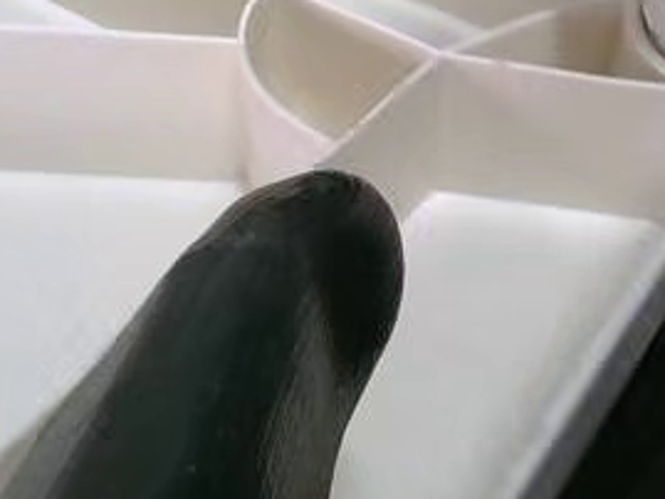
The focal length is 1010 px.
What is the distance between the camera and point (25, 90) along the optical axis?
0.184 metres

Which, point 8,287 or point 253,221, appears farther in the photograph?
point 8,287

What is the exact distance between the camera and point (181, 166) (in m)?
0.189

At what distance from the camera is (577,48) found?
200 mm

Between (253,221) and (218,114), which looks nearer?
(253,221)

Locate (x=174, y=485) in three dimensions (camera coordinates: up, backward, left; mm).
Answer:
(-14, -62, 9)

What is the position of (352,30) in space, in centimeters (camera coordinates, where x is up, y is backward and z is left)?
(4.2, -19.0, -0.4)

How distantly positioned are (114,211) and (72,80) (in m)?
0.024

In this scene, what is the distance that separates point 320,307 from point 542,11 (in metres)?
0.146

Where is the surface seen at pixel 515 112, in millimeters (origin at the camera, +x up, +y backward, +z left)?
(25, -177, -33)

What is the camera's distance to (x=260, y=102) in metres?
0.176

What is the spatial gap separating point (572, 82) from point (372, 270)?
96 millimetres

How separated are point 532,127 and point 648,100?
2.2 centimetres

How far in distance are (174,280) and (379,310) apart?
0.076ft

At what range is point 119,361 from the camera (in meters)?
0.071

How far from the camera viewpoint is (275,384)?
70 millimetres

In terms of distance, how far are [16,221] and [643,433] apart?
0.380 feet

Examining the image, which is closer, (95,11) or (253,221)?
(253,221)

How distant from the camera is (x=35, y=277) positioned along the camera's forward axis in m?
0.176

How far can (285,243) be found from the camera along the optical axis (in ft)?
0.269

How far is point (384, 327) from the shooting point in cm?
9.8
